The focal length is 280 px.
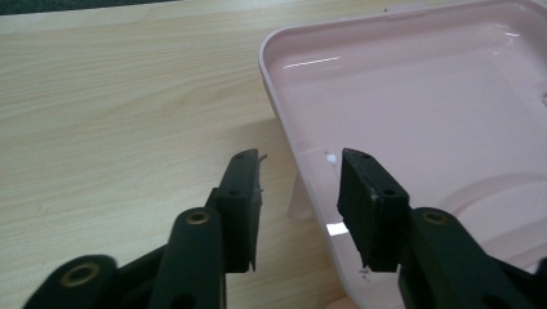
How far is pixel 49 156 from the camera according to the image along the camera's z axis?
21.8cm

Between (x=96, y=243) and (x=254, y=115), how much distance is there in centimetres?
16.1

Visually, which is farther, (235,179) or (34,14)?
(34,14)

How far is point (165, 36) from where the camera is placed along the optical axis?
10.42 inches

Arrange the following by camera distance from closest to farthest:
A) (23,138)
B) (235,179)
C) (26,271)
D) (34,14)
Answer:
1. (235,179)
2. (26,271)
3. (23,138)
4. (34,14)

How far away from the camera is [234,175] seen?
8.7 cm

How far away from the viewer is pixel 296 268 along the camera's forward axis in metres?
0.222

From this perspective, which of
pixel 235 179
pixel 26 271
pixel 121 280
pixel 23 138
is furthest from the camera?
pixel 23 138

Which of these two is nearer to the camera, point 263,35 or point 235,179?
point 235,179

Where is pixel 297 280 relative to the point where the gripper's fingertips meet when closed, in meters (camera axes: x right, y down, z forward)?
(0.009, 0.091, 0.106)

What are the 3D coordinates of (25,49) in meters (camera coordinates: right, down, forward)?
(-0.215, -0.091, 0.240)

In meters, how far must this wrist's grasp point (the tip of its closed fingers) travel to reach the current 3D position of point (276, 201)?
0.126

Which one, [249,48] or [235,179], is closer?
[235,179]

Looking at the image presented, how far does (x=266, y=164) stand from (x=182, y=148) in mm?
72

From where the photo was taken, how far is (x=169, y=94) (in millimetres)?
248

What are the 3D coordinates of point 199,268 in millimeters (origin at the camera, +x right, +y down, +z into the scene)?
(-15, 23, 56)

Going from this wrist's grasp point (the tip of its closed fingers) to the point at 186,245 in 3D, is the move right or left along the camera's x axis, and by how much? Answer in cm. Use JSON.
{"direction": "left", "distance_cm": 2.9}

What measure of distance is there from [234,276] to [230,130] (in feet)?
0.392

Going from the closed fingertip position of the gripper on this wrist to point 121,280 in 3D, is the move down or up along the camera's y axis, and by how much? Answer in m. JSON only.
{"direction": "down", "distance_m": 0.020}

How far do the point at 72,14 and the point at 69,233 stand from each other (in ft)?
0.646

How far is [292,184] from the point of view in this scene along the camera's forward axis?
24.1 cm

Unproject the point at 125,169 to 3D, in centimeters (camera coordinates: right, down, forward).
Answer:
(-11.9, 1.2, 22.4)

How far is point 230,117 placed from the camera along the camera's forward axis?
0.251 metres

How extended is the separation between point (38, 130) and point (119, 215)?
0.318 feet

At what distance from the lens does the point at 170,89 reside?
0.250 meters

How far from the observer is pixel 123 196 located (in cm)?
21.8

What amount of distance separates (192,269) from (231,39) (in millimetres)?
259
